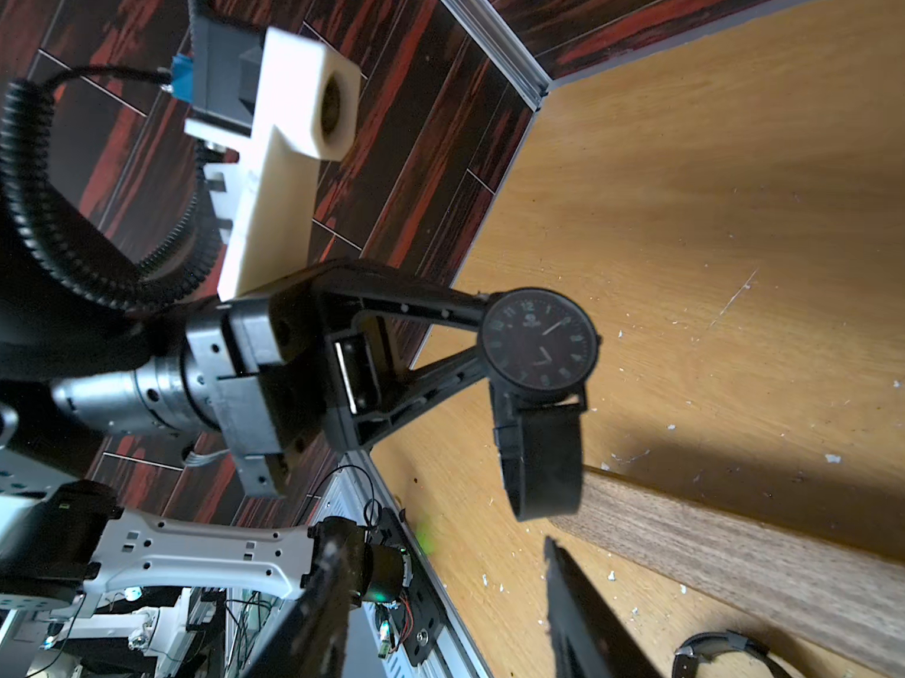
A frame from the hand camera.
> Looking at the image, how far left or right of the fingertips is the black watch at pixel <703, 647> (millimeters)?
176 mm to the right
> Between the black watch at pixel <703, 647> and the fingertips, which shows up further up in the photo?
the fingertips
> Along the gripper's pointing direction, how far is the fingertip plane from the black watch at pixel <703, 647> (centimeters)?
9.1 cm
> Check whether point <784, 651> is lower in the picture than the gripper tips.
yes
